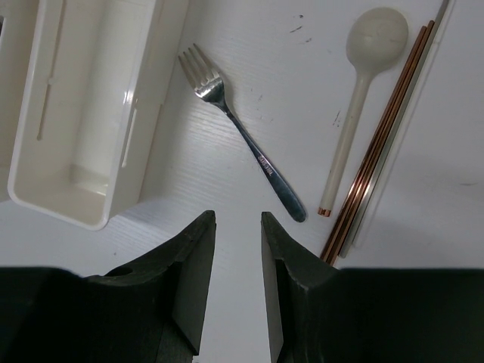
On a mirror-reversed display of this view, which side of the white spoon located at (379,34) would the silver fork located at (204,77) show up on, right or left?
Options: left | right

right

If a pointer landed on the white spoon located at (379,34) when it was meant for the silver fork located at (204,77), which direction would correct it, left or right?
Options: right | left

left

